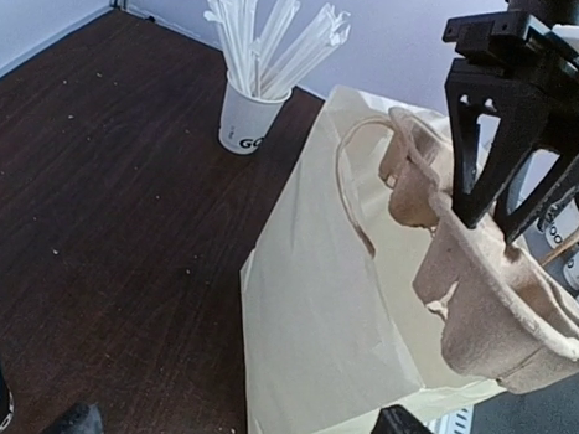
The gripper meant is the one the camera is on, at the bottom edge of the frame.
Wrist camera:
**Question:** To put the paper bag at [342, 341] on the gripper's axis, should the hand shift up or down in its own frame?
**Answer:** Down.

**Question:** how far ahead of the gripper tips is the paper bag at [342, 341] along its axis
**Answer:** ~10.9 cm.

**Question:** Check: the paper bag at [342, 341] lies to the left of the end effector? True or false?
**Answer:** False.

